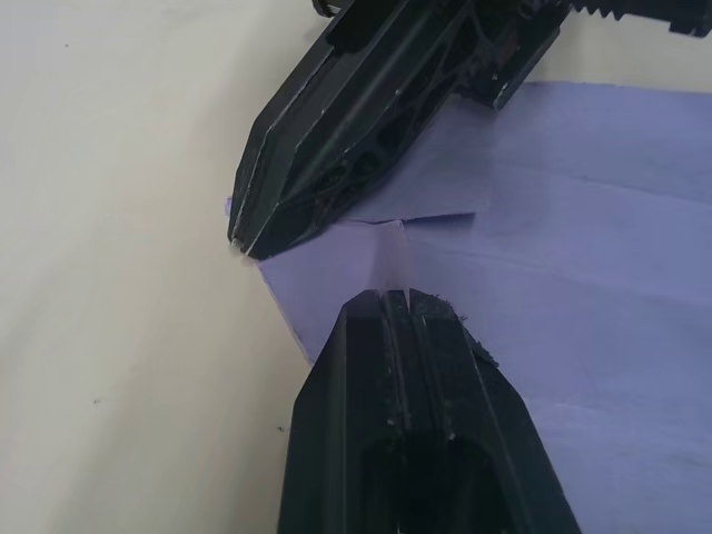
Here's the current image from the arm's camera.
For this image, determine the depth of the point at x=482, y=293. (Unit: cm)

10.0 cm

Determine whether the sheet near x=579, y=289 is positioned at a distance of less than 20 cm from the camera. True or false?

true

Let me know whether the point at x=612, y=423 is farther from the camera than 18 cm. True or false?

false

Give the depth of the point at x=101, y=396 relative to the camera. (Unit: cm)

8.9 cm

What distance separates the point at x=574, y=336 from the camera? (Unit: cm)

9.4 cm

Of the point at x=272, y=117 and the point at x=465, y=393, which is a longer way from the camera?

the point at x=272, y=117

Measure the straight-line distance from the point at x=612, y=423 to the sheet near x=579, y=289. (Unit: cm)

2.9 cm

